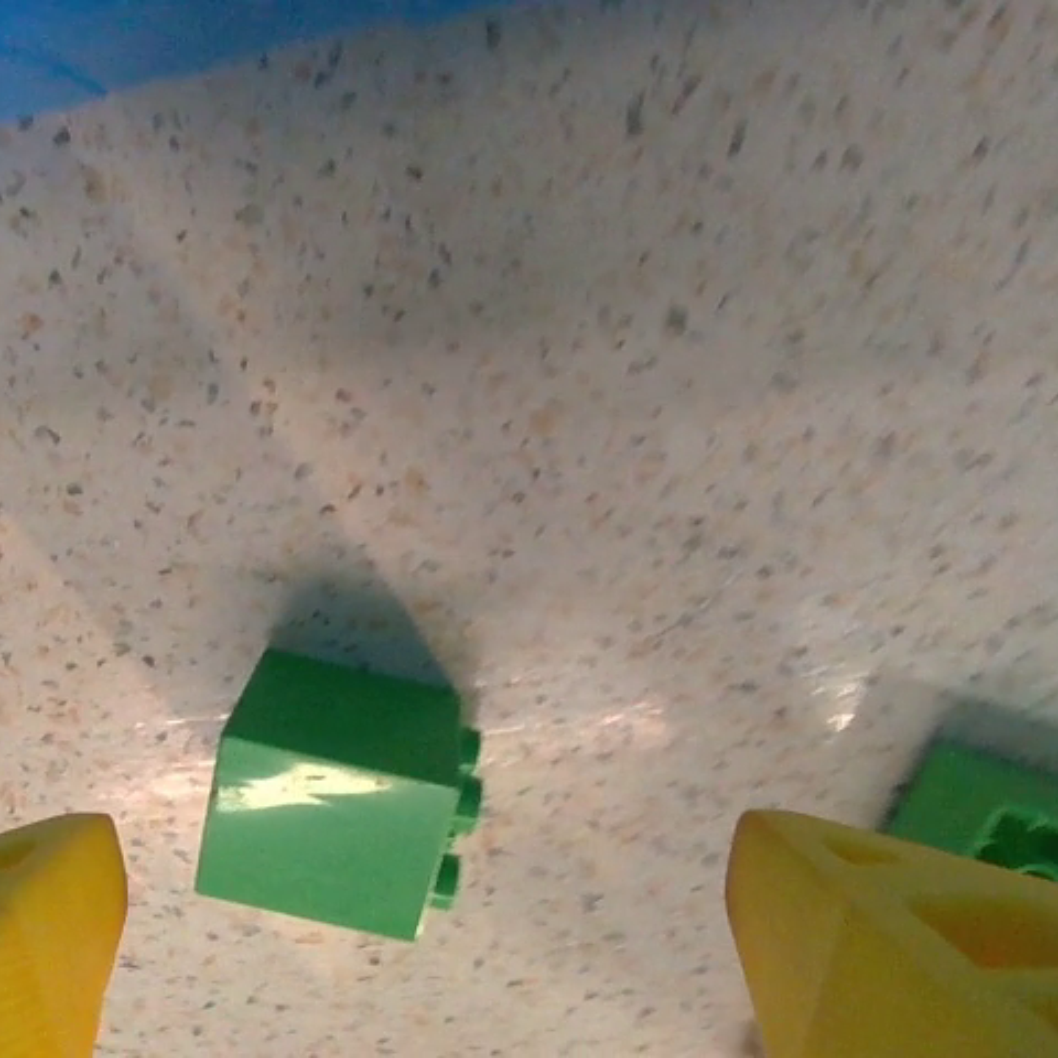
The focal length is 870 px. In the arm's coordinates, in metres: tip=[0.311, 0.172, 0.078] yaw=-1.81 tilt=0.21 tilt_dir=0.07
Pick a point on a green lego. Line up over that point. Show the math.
Green lego: at (344, 794)
Where the gripper would land: (448, 628)
Offset right in the image ≈ -0.016 m
Offset up in the image ≈ -0.016 m
Image right, in the arm's axes = (cos(yaw), sin(yaw)) = (cos(-1.81), sin(-1.81)) = (-0.237, -0.972)
Image up, in the arm's axes = (-sin(yaw), cos(yaw)) = (0.972, -0.237)
Move = offset right × image right + offset up × image up = -0.016 × (-0.237, -0.972) + (-0.016) × (0.972, -0.237) = (-0.012, 0.019) m
Goal = tip + move = (0.311, 0.172) + (-0.012, 0.019) = (0.299, 0.191) m
Length of the move = √((-0.012)² + 0.019²) = 0.022 m
Lined up before moving (within 0.02 m)? 0.022 ≥ 0.02, so no
